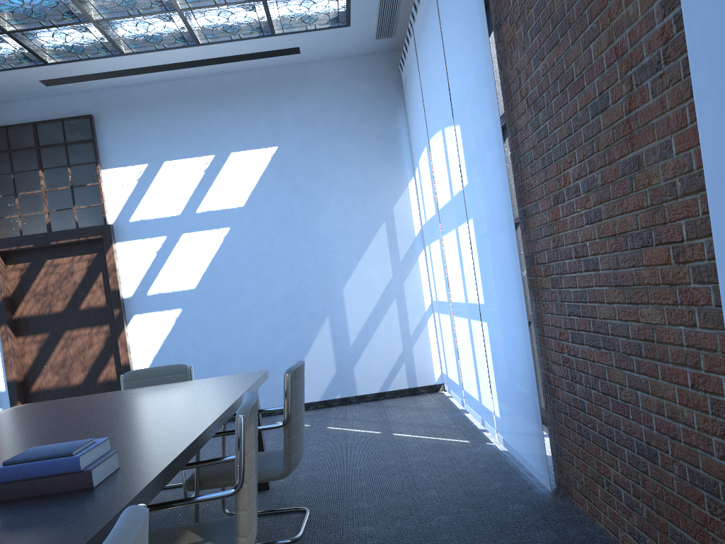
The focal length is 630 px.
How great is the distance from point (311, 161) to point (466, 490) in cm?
460

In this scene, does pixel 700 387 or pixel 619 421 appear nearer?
pixel 700 387

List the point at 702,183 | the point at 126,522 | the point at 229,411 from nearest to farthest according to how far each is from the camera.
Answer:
the point at 126,522 < the point at 702,183 < the point at 229,411

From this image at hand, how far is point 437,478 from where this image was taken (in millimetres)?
4093

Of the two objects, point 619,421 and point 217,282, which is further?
point 217,282

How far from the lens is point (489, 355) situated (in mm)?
4560

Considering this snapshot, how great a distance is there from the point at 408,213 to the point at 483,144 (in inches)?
134

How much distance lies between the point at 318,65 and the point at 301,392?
16.2 feet

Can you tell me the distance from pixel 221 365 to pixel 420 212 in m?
2.89

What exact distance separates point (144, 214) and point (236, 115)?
1.55 meters

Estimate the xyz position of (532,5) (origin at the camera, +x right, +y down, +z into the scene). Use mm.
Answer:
(791, -1360, 2926)

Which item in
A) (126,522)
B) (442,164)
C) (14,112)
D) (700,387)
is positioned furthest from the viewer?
(14,112)

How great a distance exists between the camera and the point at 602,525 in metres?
2.95

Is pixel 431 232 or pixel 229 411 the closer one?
pixel 229 411

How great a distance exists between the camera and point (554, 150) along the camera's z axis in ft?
9.50

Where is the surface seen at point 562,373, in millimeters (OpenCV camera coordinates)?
(1028, 393, 3223)

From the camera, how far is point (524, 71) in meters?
3.16

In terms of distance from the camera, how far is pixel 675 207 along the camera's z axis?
1933 mm

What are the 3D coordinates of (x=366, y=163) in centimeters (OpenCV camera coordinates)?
(5, -154, 729)

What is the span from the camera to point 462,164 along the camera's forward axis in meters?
4.57

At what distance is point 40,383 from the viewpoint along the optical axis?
23.8ft

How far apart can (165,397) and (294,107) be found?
14.8ft

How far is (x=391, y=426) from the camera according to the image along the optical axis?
19.2 ft
